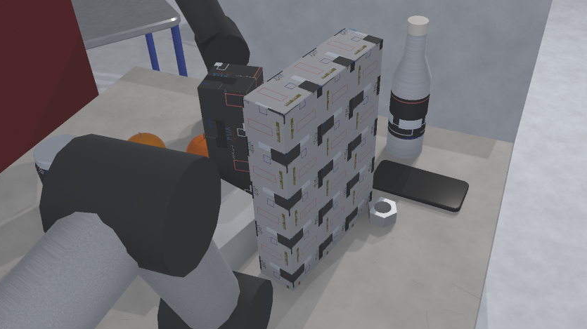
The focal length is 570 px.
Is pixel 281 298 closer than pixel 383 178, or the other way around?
pixel 281 298

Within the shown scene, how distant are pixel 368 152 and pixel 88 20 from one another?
1428 millimetres

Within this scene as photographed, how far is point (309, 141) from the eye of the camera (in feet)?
2.034

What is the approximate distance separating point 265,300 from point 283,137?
0.164m

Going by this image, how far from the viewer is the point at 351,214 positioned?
2.612 feet

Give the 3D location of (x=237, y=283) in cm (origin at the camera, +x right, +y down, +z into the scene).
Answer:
(-5.2, 11.2, 53.4)

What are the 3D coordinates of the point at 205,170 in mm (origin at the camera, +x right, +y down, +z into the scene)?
(-58, 4, 373)

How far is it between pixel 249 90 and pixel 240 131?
63 millimetres

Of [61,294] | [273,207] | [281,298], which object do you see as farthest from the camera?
[281,298]

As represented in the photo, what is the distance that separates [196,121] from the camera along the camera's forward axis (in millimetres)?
1038

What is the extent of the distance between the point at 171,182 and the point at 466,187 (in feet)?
2.039

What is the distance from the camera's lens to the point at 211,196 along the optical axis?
15.34 inches

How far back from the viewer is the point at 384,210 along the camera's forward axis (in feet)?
2.748

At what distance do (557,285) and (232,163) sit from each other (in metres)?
1.132

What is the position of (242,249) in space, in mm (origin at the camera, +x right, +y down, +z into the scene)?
(-68, 113, 755)

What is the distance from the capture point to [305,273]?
2.434 ft

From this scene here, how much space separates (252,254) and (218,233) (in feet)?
0.235

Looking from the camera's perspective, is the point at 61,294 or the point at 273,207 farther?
the point at 273,207

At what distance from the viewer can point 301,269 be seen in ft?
2.386

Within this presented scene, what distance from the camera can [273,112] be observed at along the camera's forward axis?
0.565 m

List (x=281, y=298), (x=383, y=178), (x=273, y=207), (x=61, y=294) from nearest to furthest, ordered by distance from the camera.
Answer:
(x=61, y=294), (x=273, y=207), (x=281, y=298), (x=383, y=178)

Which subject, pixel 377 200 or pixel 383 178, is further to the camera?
pixel 383 178

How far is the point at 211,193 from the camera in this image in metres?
0.390
